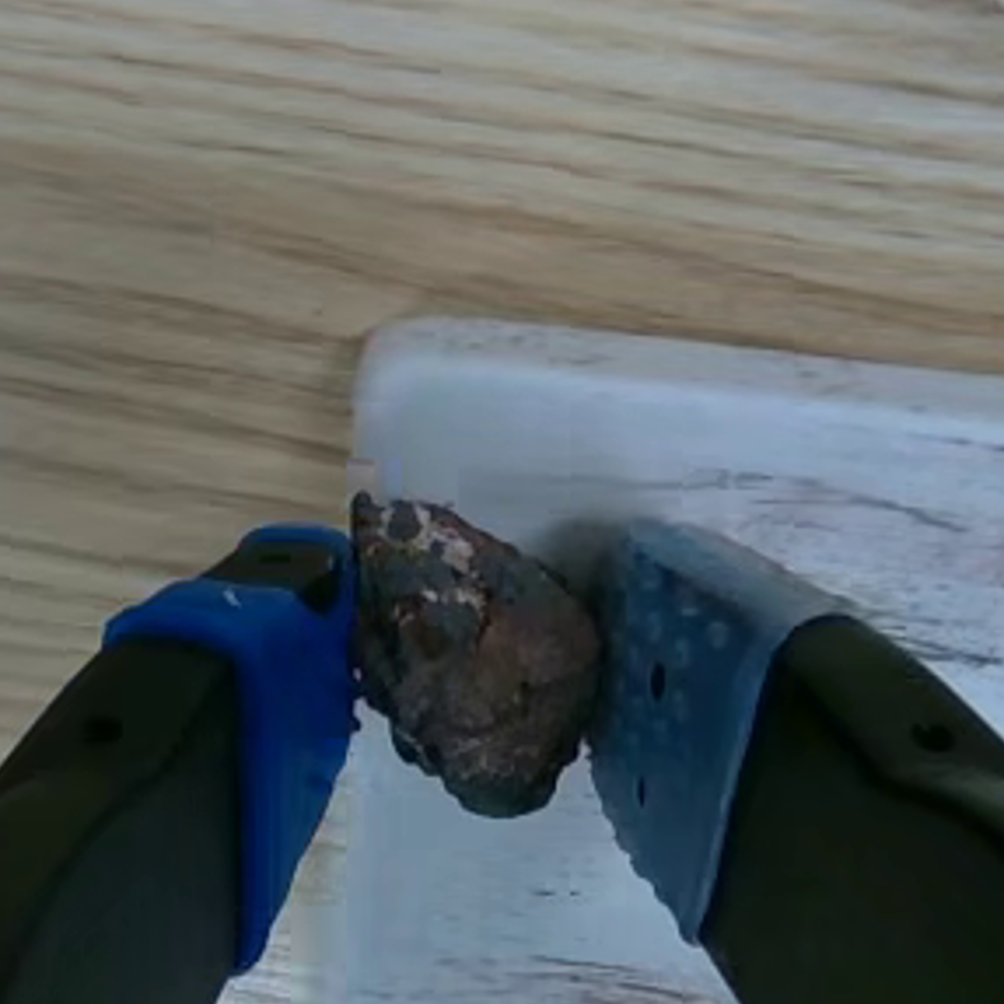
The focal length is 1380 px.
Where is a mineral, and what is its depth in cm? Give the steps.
Location: (460, 641)
Edge pixels: (359, 604), (585, 731)
Span in pixels = sqrt((585 - 359)^2 + (731 - 604)^2) = 259 px
Actual span ≈ 2.5 cm
Distance from the camera = focal length * actual span / span in pixels = 1380 * 2.5 / 259 = 13.3 cm
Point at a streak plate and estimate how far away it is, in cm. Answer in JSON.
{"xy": [841, 484], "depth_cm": 11.0}
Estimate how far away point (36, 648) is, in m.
0.143
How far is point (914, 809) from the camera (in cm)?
9.4
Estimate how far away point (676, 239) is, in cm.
11.5
